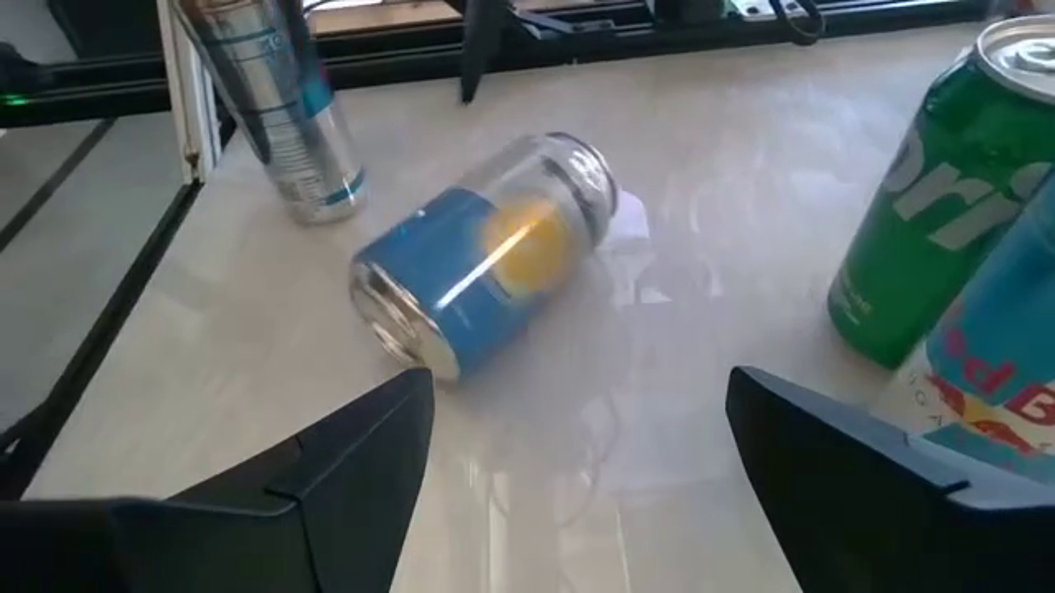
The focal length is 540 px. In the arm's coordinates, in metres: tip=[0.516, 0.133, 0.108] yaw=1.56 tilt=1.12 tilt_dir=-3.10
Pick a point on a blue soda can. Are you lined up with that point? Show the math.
Blue soda can: at (968, 396)
Spot straight below the gripper: (596, 560)
Gap right in the picture ≈ 0.103 m
Gap up in the picture ≈ 0.018 m
Picture right, in the arm's axes = (cos(yaw), sin(yaw)) = (cos(1.56), sin(1.56)) = (0.011, 1.000)
Picture up, in the arm's axes = (-sin(yaw), cos(yaw)) = (-1.000, 0.011)
Move = gap right × picture right + gap up × picture up = 0.103 × (0.011, 1.000) + 0.018 × (-1.000, 0.011) = (-0.017, 0.103) m
Target = tip + move = (0.516, 0.133) + (-0.017, 0.103) = (0.499, 0.236) m
Distance to move = √((-0.017)² + 0.103²) = 0.104 m
Lined up (within 0.02 m)? 0.104 ≥ 0.02, so no
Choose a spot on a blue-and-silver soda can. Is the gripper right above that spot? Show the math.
Blue-and-silver soda can: at (251, 35)
Spot straight below the gripper: (596, 560)
Gap right in the picture ≈ -0.141 m
Gap up in the picture ≈ 0.191 m
Picture right, in the arm's axes = (cos(yaw), sin(yaw)) = (cos(1.56), sin(1.56)) = (0.011, 1.000)
Picture up, in the arm's axes = (-sin(yaw), cos(yaw)) = (-1.000, 0.011)
Move = gap right × picture right + gap up × picture up = -0.141 × (0.011, 1.000) + 0.191 × (-1.000, 0.011) = (-0.193, -0.139) m
Target = tip + move = (0.516, 0.133) + (-0.193, -0.139) = (0.323, -0.006) m
Distance to move = √((-0.193)² + (-0.139)²) = 0.238 m
Lined up (within 0.02 m)? 0.238 ≥ 0.02, so no
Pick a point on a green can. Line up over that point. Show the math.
Green can: at (976, 154)
Spot straight below the gripper: (596, 560)
Gap right in the picture ≈ 0.118 m
Gap up in the picture ≈ 0.076 m
Picture right, in the arm's axes = (cos(yaw), sin(yaw)) = (cos(1.56), sin(1.56)) = (0.011, 1.000)
Picture up, in the arm's axes = (-sin(yaw), cos(yaw)) = (-1.000, 0.011)
Move = gap right × picture right + gap up × picture up = 0.118 × (0.011, 1.000) + 0.076 × (-1.000, 0.011) = (-0.075, 0.119) m
Target = tip + move = (0.516, 0.133) + (-0.075, 0.119) = (0.441, 0.252) m
Distance to move = √((-0.075)² + 0.119²) = 0.141 m
Lined up to begin with (within 0.02 m)? 0.141 ≥ 0.02, so no
